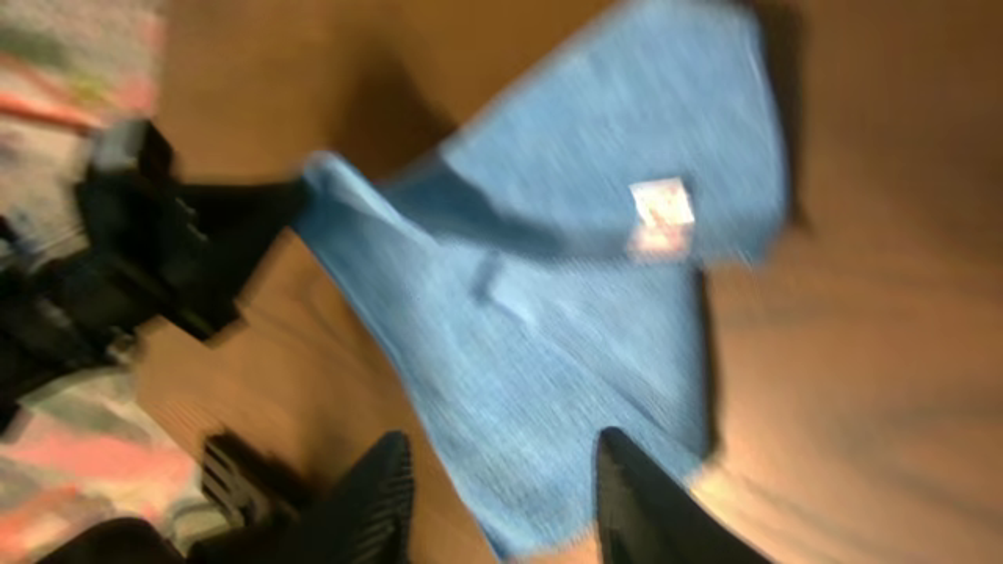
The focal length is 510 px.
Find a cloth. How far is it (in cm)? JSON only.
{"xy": [538, 329], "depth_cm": 26.4}
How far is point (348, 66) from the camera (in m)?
0.39
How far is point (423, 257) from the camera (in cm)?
31.9
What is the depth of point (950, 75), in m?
0.16
